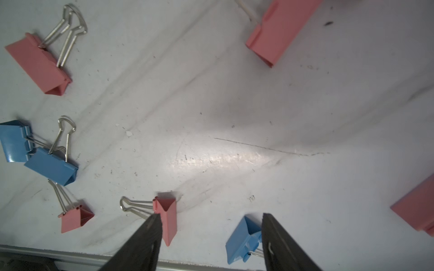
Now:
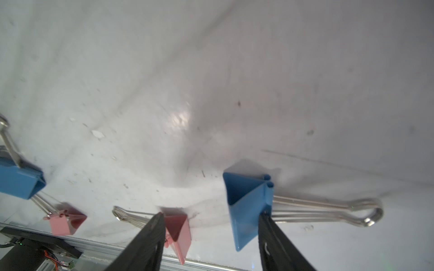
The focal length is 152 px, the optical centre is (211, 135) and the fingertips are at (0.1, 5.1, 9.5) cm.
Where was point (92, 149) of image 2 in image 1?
[122, 144]
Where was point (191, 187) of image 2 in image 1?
[178, 169]
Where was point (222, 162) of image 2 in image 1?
[195, 148]
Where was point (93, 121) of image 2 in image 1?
[129, 125]
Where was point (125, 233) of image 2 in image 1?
[122, 233]
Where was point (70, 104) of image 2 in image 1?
[119, 116]
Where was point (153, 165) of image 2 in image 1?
[157, 154]
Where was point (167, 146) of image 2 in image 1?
[166, 139]
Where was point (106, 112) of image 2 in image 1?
[137, 119]
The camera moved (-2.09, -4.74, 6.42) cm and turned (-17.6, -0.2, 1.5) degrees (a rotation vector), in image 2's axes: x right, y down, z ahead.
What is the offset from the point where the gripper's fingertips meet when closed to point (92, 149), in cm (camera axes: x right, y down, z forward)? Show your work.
Match in image 1: (122, 144)
Lens distortion: small
Without the rotation = (122, 144) rotated by (17.6, 0.2, -1.5) degrees = (120, 99)
Parallax in y = 99 - 149 = -50 px
Pixels from centre = 99 - 135 = -36 px
Depth = (focal length * move down - pixels from centre * move ahead) / parallax = (152 * (-4.74) - (-36) * 6.42) / (-50) = (-720.48 - (-231.12)) / (-50) = -489.36 / (-50) = 9.8 cm
Right of the camera = (x - centre x) * depth / focal length = (92 - 211) * 9.8 / 152 = -7.7 cm
Down from the camera = (y - centre y) * depth / focal length = (149 - 135) * 9.8 / 152 = 0.9 cm
From the fingertips = (right, down, depth) - fingertips = (-7.7, 0.9, 9.8) - (0.1, 5.1, 9.5) = (-7.8, -4.2, 0.3) cm
Between the fingers? no
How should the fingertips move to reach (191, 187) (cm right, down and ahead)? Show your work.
Match in image 1: (178, 169)
Lens distortion: small
Without the rotation = (178, 169) rotated by (17.6, 0.2, -1.5) degrees = (180, 123)
Parallax in y = 123 - 187 = -64 px
Pixels from centre = 123 - 135 = -12 px
Depth = (focal length * move down - pixels from centre * move ahead) / parallax = (152 * (-4.74) - (-12) * 6.42) / (-64) = (-720.48 - (-77.04)) / (-64) = -643.44 / (-64) = 10.1 cm
Right of the camera: about -1.3 cm
Down from the camera: about 3.2 cm
From the fingertips = (right, down, depth) - fingertips = (-1.3, 3.2, 10.1) - (0.1, 5.1, 9.5) = (-1.4, -1.9, 0.6) cm
Between the fingers? maybe
